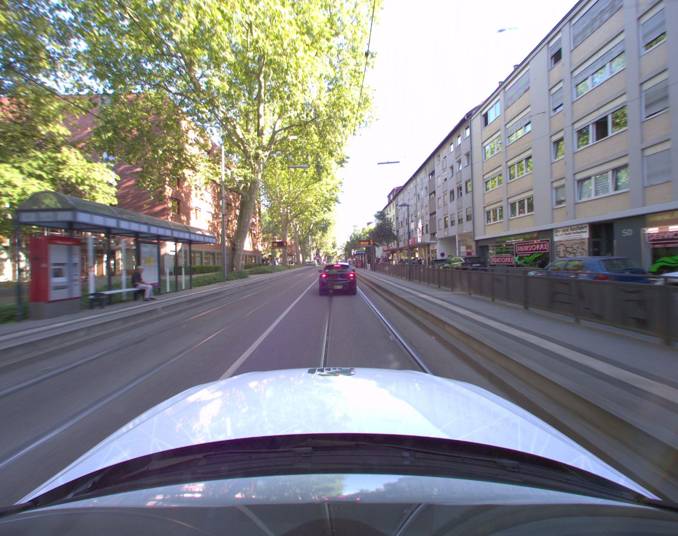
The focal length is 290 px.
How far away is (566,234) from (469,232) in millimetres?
12596

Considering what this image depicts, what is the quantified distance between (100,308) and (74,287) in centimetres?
97

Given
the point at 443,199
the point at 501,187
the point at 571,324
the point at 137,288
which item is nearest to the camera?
the point at 571,324

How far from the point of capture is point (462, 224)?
101ft

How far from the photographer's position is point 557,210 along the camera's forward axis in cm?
1782

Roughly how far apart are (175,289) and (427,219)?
36.7m

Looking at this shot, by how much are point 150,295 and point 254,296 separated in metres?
4.09

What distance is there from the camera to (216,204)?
4560 cm

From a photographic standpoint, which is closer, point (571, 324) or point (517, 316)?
point (571, 324)

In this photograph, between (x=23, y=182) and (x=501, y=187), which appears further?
(x=501, y=187)

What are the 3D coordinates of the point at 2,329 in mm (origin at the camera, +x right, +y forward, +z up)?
(-6527, 5328, -1179)

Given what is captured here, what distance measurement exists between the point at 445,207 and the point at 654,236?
23.1 meters

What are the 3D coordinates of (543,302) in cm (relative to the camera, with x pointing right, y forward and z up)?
(447, 654, -74)

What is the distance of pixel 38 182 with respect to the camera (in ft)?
47.2

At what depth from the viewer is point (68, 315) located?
678 cm

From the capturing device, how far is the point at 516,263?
21942 millimetres

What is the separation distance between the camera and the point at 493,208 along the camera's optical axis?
24696mm

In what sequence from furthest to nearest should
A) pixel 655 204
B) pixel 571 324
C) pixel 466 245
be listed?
pixel 466 245
pixel 655 204
pixel 571 324

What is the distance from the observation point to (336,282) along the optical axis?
479 inches

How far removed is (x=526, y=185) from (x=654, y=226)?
878 centimetres

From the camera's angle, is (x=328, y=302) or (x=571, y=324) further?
(x=328, y=302)

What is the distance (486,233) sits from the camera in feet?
85.0

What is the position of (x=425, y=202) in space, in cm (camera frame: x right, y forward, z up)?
(1276, 4279, 967)
